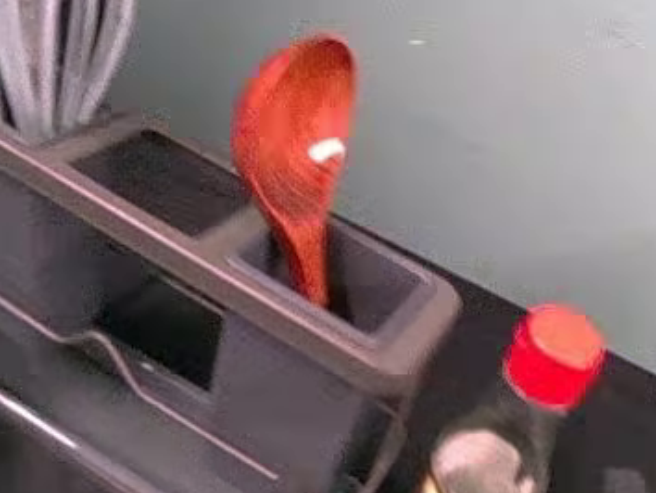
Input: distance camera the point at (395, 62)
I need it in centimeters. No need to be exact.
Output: 82
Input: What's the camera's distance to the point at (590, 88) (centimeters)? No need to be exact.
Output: 73
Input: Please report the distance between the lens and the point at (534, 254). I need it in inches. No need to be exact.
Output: 34
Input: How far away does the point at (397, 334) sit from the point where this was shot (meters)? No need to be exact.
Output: 0.25
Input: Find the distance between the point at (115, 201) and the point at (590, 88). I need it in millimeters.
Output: 599
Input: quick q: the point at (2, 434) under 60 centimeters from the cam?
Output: Yes
